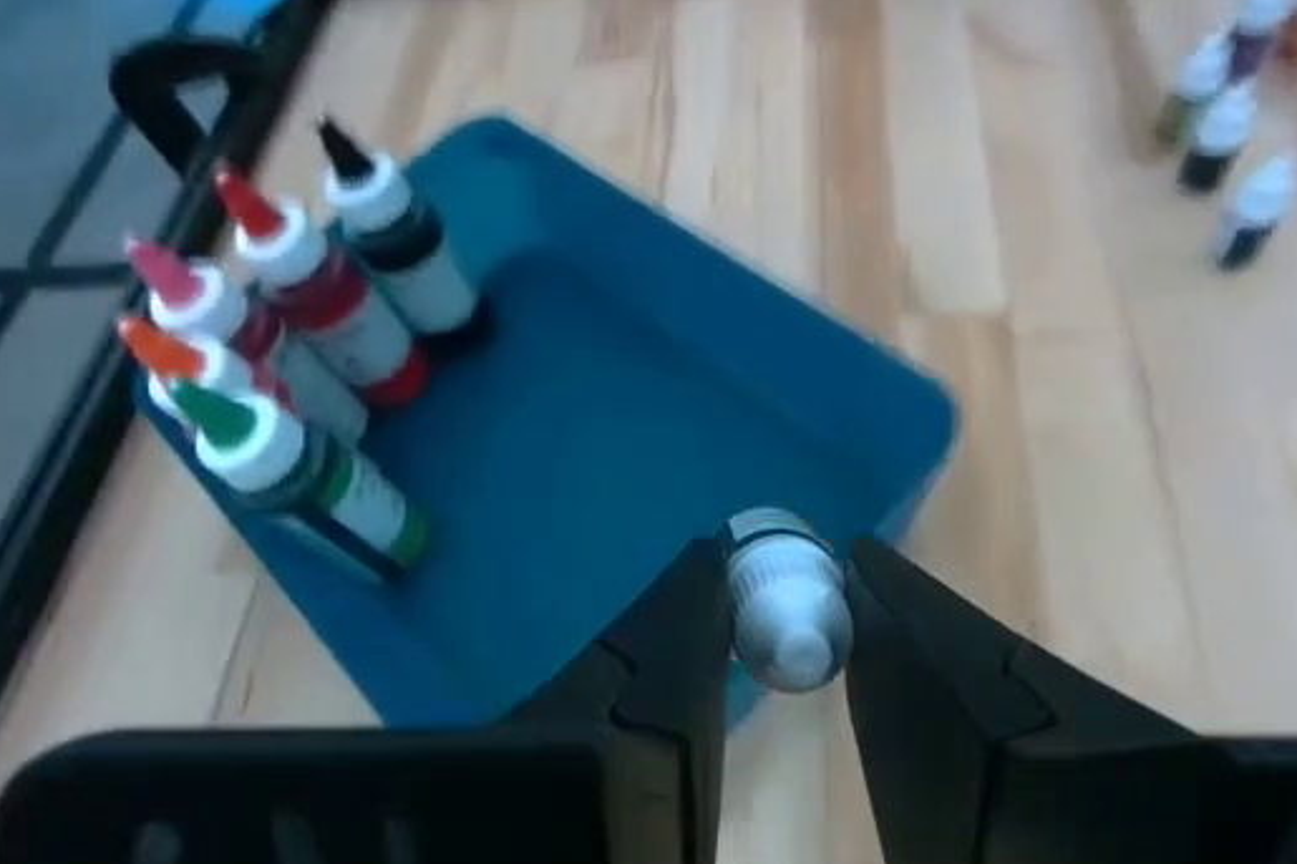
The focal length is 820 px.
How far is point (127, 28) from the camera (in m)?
2.205
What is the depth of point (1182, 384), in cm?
31.4
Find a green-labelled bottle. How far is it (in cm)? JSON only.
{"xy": [300, 477], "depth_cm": 25.5}
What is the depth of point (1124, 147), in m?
0.379
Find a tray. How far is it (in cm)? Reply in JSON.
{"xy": [666, 401], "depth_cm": 34.3}
